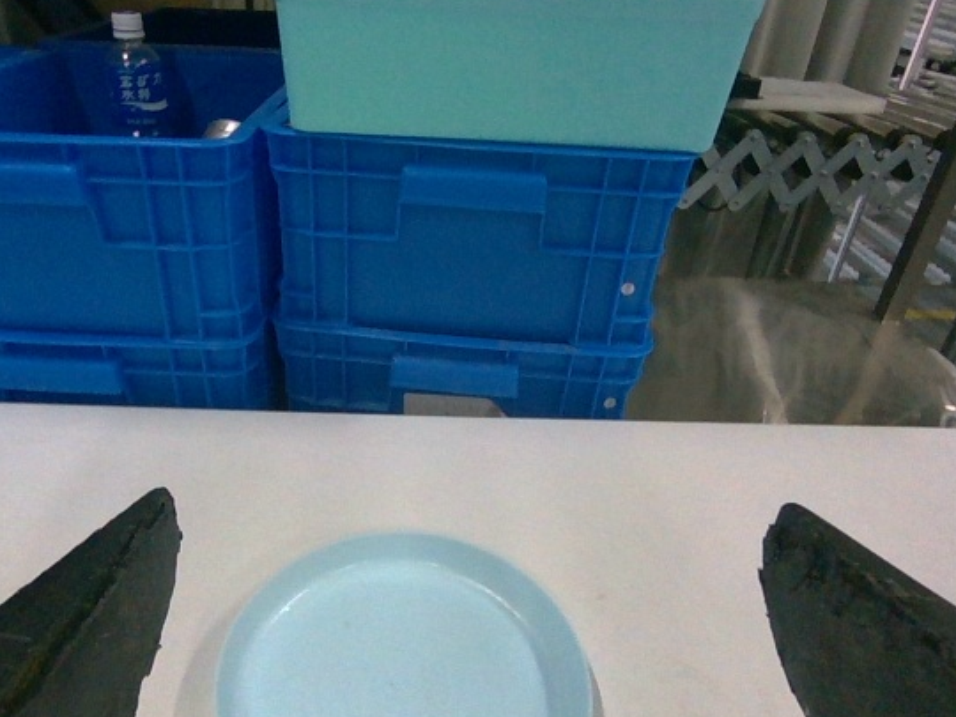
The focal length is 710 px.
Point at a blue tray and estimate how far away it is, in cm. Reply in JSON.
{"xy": [404, 663], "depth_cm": 37.2}
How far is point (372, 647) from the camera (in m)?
0.38
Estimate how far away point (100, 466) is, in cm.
50.2
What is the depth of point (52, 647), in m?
0.07
